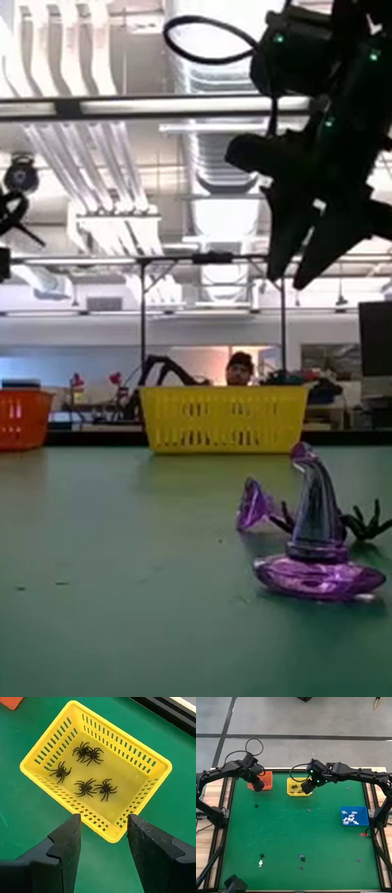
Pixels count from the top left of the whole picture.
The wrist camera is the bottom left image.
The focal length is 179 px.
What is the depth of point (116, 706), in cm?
27.8
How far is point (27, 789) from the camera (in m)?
0.279
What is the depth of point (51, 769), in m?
0.269
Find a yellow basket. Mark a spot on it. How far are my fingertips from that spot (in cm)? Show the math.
Where the fingertips would meet: pixel (109, 824), depth ≈ 10.9 cm
Yellow basket: pixel (157, 765), depth ≈ 21.6 cm
Forward = object depth − fingertip depth = 21.6 − 10.9 = 10.7 cm
Right of the fingertips ≈ 6.8 cm
Down from the fingertips ≈ -5.3 cm
Total distance = √(forward² + right² + down²) = √(10.7² + 6.8² + (-5.3)²) = 13.7 cm
